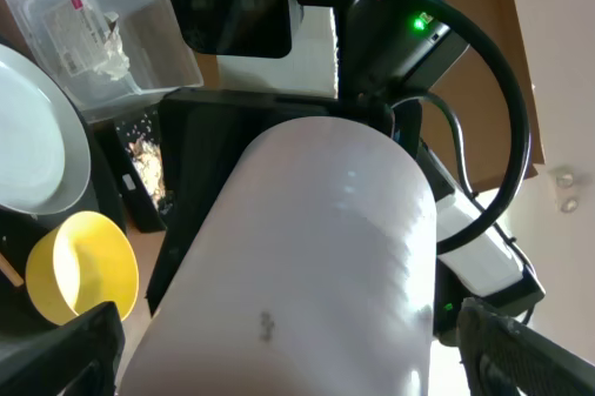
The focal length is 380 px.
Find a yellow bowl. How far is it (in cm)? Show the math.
Location: (81, 272)
Endpoints: (26, 272), (135, 262)
Size in pixels = √((135 - 26)² + (272 - 262)²) = 109 px
Actual size ≈ 11.2 cm
Depth = focal length × actual size / size in pixels = 380 × 11.2 / 109 = 39.0 cm
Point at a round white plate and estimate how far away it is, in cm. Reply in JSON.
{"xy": [0, 129], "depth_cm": 38.3}
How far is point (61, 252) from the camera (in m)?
0.401
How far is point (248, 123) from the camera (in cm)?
14.5
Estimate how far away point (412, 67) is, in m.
0.211
